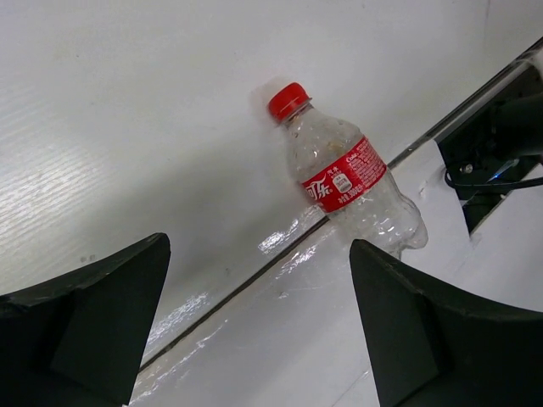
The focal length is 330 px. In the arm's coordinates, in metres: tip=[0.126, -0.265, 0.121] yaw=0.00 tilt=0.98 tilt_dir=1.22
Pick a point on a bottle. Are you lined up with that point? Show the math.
Bottle: pixel (334, 161)
Going straight down, the gripper lands at: (198, 230)
Error right in the image ~ 0.084 m
Error up in the image ~ 0.051 m
Image right, in the arm's axes = (cos(yaw), sin(yaw)) = (cos(0.00), sin(0.00)) = (1.000, 0.000)
Image up, in the arm's axes = (-sin(yaw), cos(yaw)) = (0.000, 1.000)
Move = error right * image right + error up * image up = 0.084 * (1.000, 0.000) + 0.051 * (0.000, 1.000) = (0.084, 0.051) m
Target = tip + move = (0.126, -0.265) + (0.084, 0.051) = (0.210, -0.214) m
Length of the move = sqrt(0.084**2 + 0.051**2) = 0.098 m
Lined up (within 0.02 m)? 0.098 >= 0.02, so no
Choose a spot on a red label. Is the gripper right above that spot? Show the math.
Red label: pixel (359, 170)
Going straight down, the gripper lands at: (198, 230)
Error right in the image ~ 0.099 m
Error up in the image ~ 0.044 m
Image right, in the arm's axes = (cos(yaw), sin(yaw)) = (cos(0.00), sin(0.00)) = (1.000, 0.000)
Image up, in the arm's axes = (-sin(yaw), cos(yaw)) = (0.000, 1.000)
Move = error right * image right + error up * image up = 0.099 * (1.000, 0.000) + 0.044 * (0.000, 1.000) = (0.099, 0.044) m
Target = tip + move = (0.126, -0.265) + (0.099, 0.044) = (0.225, -0.221) m
Length of the move = sqrt(0.099**2 + 0.044**2) = 0.108 m
Lined up (within 0.02 m)? 0.108 >= 0.02, so no
